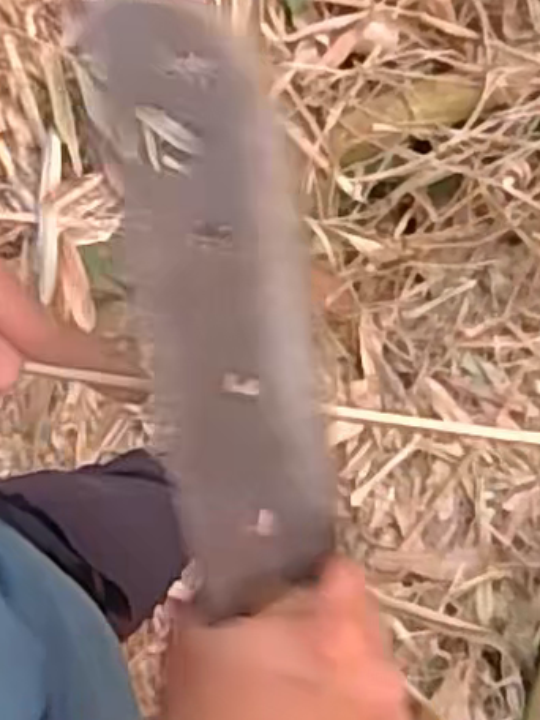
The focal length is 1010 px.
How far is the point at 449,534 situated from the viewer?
1499mm

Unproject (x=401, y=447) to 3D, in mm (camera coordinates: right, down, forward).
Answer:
(202, 134, 1530)

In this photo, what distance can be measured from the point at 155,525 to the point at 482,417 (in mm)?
822

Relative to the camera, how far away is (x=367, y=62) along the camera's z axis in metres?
1.446

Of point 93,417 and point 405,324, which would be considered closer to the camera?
point 93,417

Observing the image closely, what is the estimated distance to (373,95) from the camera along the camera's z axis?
1458 millimetres

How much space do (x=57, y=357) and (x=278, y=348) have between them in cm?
7.8

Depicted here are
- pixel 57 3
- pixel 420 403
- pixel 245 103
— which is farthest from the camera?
pixel 420 403

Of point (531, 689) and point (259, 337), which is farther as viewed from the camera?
point (531, 689)

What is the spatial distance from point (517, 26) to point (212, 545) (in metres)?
1.425

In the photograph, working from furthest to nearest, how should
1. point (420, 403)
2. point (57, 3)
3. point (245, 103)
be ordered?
1. point (420, 403)
2. point (57, 3)
3. point (245, 103)

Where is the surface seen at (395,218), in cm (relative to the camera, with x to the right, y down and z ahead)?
(19.0, -21.3, 153.5)

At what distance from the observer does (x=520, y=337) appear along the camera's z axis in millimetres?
1629

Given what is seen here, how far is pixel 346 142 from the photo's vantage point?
146.7 cm

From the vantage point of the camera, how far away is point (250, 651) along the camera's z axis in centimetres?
35.3

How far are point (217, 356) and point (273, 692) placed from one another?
0.120 meters

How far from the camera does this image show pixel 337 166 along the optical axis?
146.5 cm

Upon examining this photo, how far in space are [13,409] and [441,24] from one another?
32.64 inches

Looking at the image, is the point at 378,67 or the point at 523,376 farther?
the point at 523,376

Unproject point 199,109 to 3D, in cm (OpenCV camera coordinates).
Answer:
(-2.2, -7.8, 31.9)

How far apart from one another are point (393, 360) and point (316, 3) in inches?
21.16

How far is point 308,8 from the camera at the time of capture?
149.5 cm

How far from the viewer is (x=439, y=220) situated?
5.130 ft
